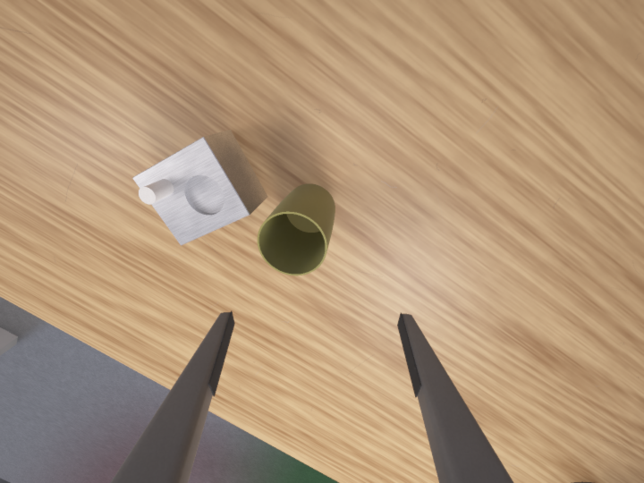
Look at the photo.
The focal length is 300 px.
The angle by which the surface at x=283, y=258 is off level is 90°.
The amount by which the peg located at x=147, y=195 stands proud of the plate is 2 cm.
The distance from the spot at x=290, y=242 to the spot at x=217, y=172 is 7 cm.
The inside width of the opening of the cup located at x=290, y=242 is 4 cm.
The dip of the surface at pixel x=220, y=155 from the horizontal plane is 89°.
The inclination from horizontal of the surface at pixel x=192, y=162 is 0°.
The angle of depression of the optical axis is 63°.
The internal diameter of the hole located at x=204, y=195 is 3 cm.
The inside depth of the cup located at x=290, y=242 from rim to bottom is 7 cm.
